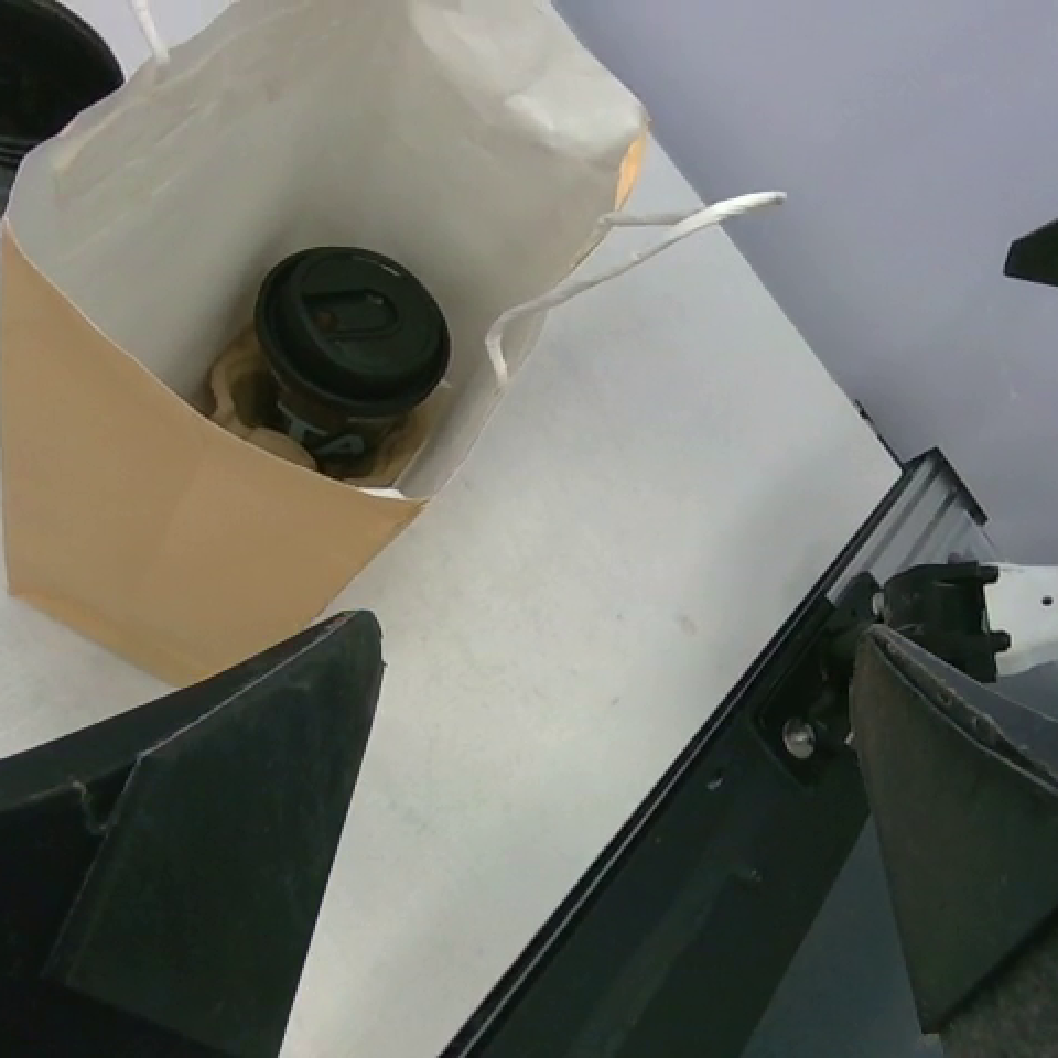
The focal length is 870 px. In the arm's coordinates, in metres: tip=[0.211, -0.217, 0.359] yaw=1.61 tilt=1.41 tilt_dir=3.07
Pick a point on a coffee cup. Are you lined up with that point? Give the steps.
Coffee cup: pixel (353, 331)
Spot straight below the gripper: (220, 859)
Gap right in the picture ≈ -0.017 m, ignoring height (the point only appears right of the landing spot because of the viewpoint)
Gap up in the picture ≈ 0.211 m
Picture right, in the arm's axes = (cos(yaw), sin(yaw)) = (cos(1.61), sin(1.61)) = (-0.039, 0.999)
Picture up, in the arm's axes = (-sin(yaw), cos(yaw)) = (-0.999, -0.039)
Move = gap right * picture right + gap up * picture up = -0.017 * (-0.039, 0.999) + 0.211 * (-0.999, -0.039) = (-0.210, -0.025) m
New position = tip + move = (0.211, -0.217) + (-0.210, -0.025) = (0.001, -0.242) m
Length of the move = sqrt((-0.210)^2 + (-0.025)^2) = 0.211 m
Lined up (within 0.02 m)? 0.211 >= 0.02, so no
